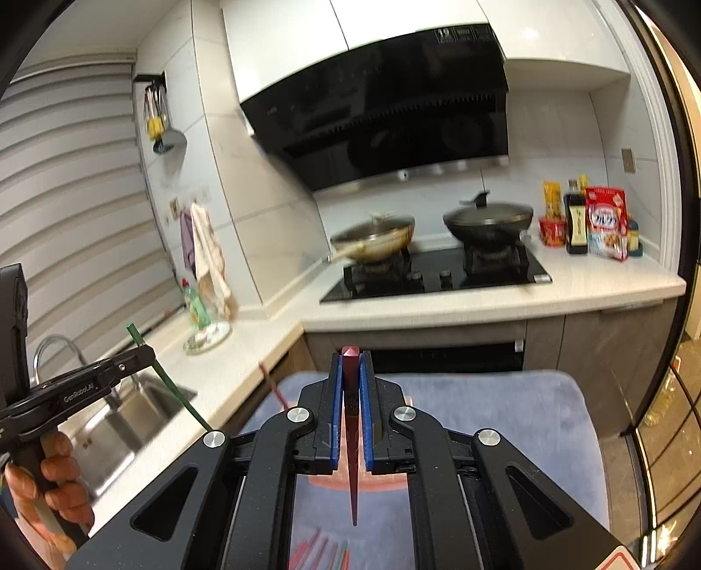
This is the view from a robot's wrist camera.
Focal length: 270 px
> What's the depth of the dark red chopstick @ (351,373) in this frame?
A: 11 cm B: 20 cm
A
> From where the camera stands, is the surface at (359,331) or the blue-grey mat @ (504,417) closer?
A: the blue-grey mat @ (504,417) B: the surface at (359,331)
A
> Tell me the distance from the camera to the surface at (157,443).
A: 42 cm B: 20 cm
A
> What's the depth to the surface at (242,322)?
A: 26 cm B: 50 cm C: 96 cm
C
> I want to know how far the surface at (293,255) is from the camera.
A: 58 cm B: 31 cm C: 16 cm D: 111 cm
D
